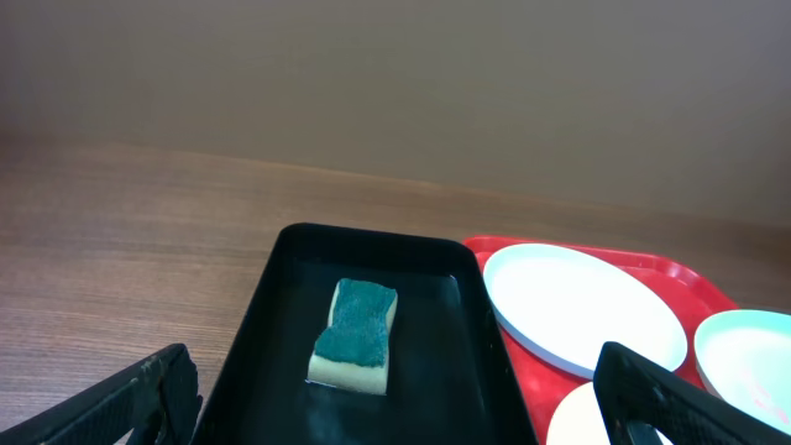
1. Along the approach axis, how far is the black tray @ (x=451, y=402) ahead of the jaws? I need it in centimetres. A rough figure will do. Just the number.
13
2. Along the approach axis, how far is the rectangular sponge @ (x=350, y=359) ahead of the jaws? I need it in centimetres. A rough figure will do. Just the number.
13
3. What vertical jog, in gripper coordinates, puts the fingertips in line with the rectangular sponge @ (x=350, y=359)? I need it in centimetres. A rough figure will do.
down by 13
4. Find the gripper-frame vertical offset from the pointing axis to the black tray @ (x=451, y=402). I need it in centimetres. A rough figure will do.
down by 17
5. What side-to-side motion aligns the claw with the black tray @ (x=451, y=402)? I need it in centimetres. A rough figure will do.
right by 4
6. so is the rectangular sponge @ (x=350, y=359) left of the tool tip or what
Yes.
